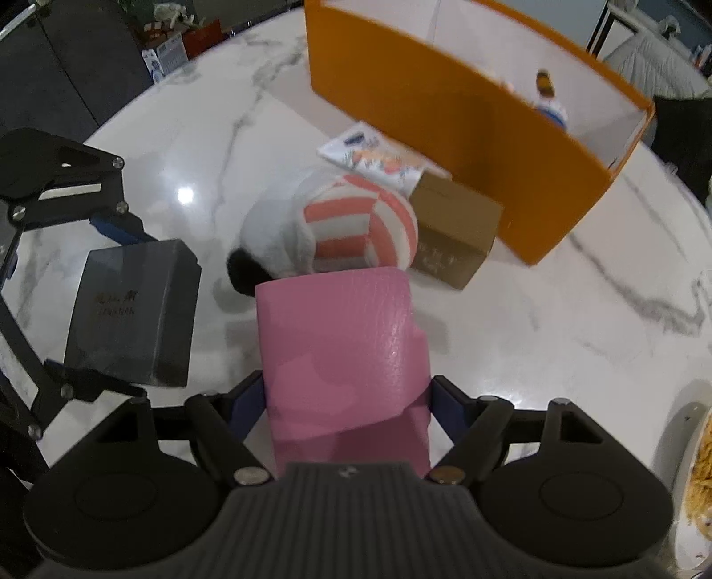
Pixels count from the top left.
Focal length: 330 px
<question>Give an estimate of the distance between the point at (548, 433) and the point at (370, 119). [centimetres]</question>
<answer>30.3 cm</answer>
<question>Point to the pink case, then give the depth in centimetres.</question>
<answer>(342, 351), 11.5 cm</answer>
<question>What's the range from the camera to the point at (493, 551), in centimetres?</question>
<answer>3.6 cm</answer>
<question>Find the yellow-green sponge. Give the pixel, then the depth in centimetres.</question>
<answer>not in this picture</answer>
